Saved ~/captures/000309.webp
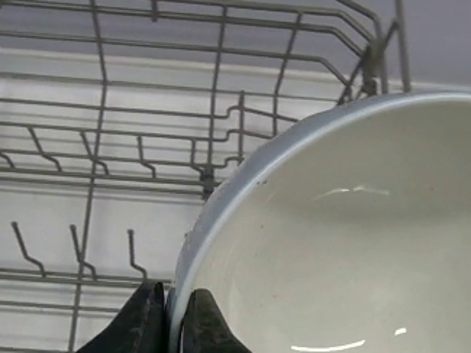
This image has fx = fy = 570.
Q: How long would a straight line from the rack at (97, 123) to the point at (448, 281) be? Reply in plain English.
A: I'd say 0.447 m.
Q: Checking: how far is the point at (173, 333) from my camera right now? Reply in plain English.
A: Estimated at 0.117 m.
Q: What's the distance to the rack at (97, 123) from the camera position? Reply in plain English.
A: Looks like 0.566 m.
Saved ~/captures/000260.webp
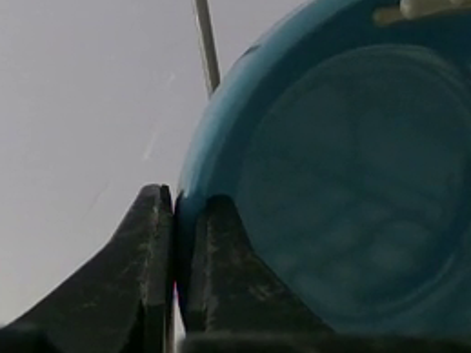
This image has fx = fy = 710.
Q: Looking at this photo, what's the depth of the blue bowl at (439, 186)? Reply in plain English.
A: The blue bowl at (439, 186) sits about 0.166 m away.
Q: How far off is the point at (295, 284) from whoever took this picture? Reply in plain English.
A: Roughly 0.163 m from the viewpoint.
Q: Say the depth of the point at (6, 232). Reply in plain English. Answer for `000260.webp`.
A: Somewhere near 0.433 m.
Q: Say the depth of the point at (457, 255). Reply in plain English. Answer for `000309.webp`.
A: I'd estimate 0.174 m.
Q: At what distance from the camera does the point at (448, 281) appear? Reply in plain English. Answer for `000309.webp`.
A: 0.176 m.
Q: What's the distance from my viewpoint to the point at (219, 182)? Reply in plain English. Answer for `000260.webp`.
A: 0.128 m.
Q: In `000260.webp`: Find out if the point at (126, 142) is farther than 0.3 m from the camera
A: yes
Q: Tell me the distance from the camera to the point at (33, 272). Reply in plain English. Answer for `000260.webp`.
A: Looks like 0.444 m.
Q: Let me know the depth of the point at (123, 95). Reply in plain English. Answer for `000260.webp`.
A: Approximately 0.402 m.
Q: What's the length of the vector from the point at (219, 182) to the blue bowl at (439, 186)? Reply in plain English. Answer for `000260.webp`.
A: About 0.063 m.
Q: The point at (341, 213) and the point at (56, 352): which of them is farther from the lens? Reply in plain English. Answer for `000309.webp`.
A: Looks like the point at (56, 352).
